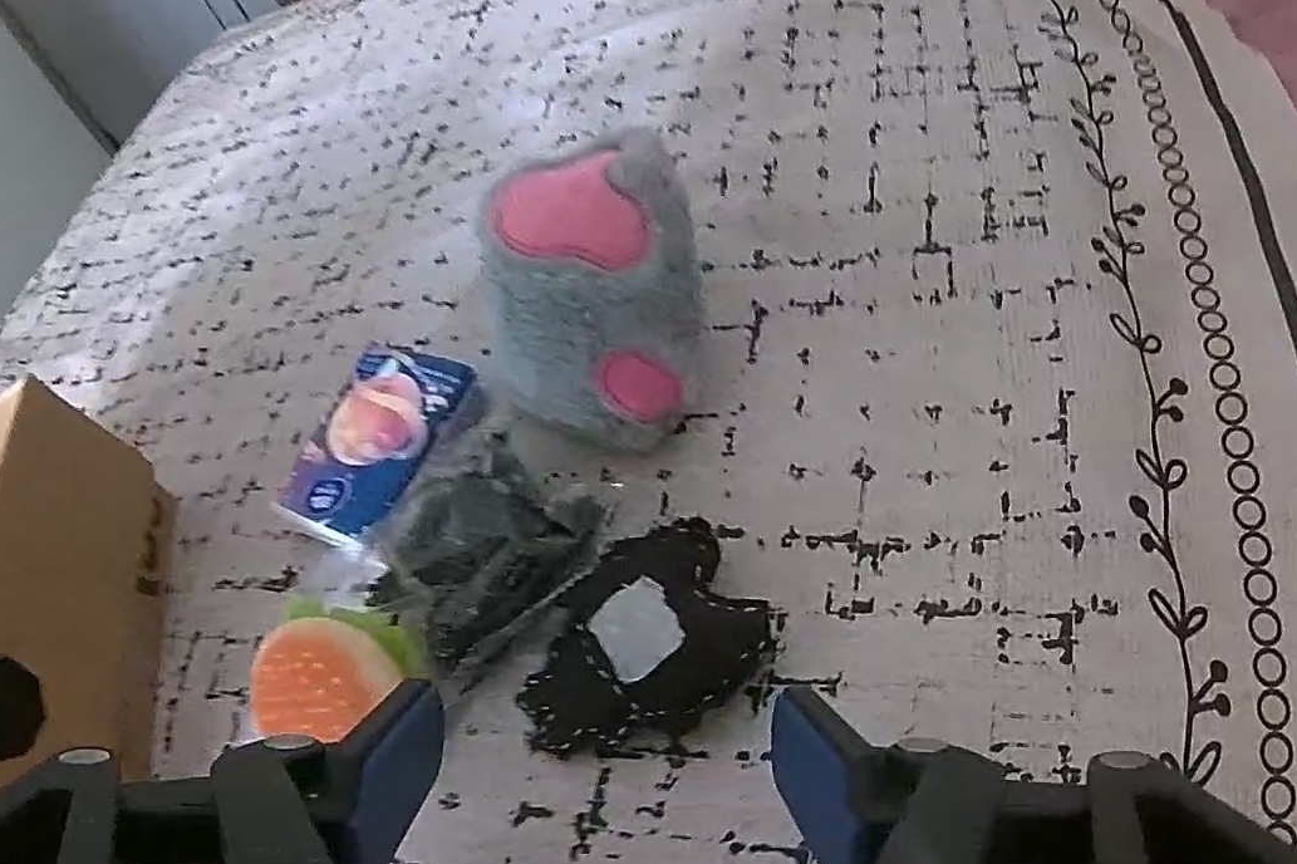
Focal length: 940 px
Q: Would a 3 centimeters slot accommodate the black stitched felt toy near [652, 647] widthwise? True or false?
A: false
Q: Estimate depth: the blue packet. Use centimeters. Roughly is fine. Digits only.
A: 31
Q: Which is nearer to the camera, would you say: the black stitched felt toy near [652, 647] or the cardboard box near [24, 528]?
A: black stitched felt toy
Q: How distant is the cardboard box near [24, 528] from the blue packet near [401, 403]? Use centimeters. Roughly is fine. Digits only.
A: 15
